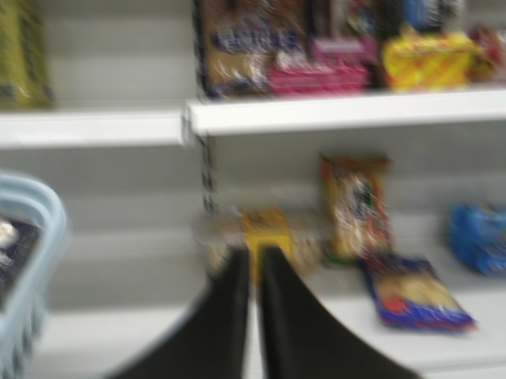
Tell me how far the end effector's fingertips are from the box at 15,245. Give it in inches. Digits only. 8.9
